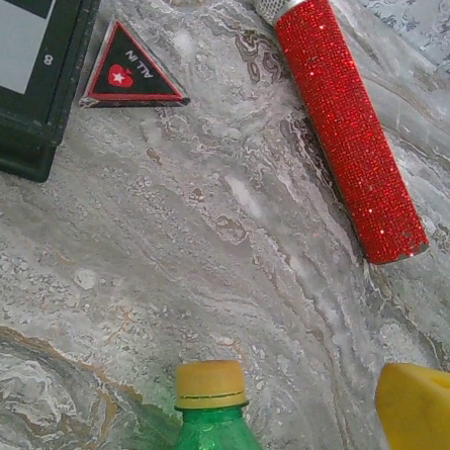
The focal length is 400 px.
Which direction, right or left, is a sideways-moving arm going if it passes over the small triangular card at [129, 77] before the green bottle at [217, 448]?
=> right
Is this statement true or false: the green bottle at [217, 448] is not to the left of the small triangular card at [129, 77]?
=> true
